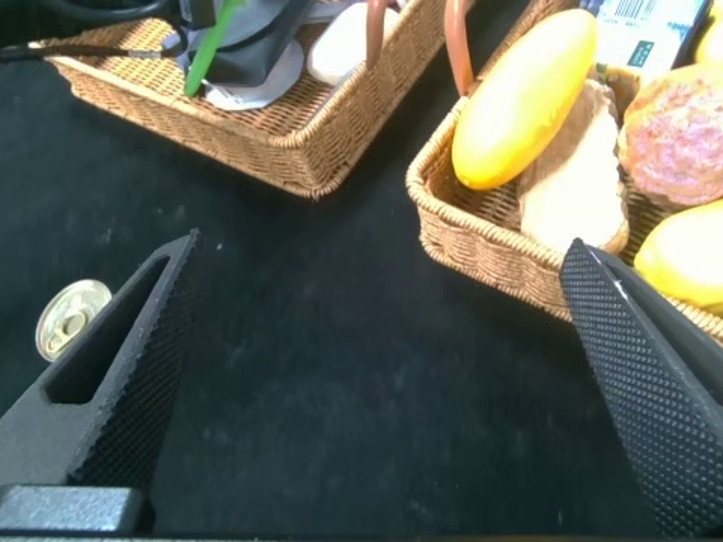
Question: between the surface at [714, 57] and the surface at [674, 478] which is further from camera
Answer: The surface at [714, 57].

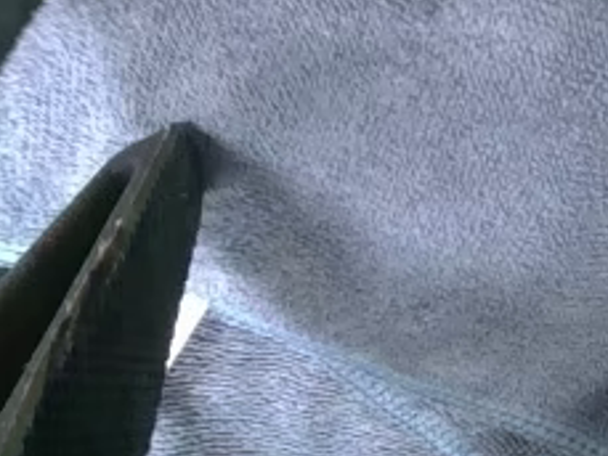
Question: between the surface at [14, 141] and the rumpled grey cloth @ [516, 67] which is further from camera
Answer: The surface at [14, 141].

